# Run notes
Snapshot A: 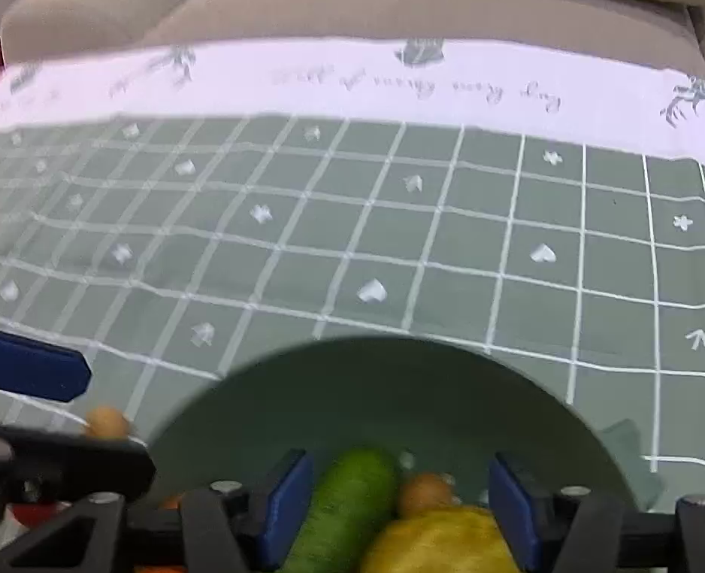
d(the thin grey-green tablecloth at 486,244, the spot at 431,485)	0.166 meters
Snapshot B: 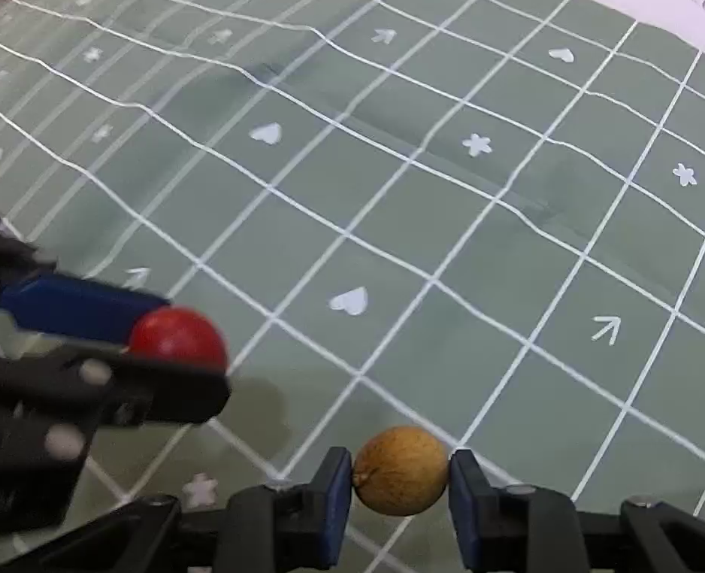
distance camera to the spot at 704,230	0.230 meters
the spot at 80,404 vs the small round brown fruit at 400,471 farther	The small round brown fruit at 400,471
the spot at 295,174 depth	0.272 meters
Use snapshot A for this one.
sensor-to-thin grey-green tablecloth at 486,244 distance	0.342 meters
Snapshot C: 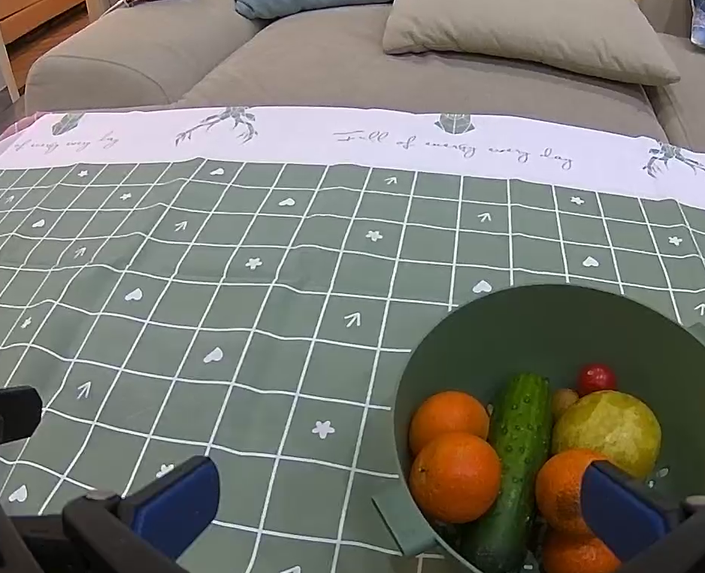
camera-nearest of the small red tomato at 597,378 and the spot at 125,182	The small red tomato at 597,378
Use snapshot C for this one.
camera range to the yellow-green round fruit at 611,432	0.269 meters
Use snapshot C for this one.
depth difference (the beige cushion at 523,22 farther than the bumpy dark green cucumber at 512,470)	0.483 meters
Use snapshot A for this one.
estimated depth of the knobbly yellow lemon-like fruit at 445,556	0.177 meters
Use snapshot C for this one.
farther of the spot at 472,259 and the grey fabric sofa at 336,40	The grey fabric sofa at 336,40
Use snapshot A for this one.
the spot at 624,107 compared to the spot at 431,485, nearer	The spot at 431,485
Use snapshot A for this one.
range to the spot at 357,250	0.355 meters
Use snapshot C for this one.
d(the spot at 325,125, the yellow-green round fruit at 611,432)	0.514 meters
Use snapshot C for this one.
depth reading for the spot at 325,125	0.669 meters
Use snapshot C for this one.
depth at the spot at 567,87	0.736 meters
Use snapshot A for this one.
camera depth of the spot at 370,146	0.424 meters
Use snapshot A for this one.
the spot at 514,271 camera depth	0.326 meters
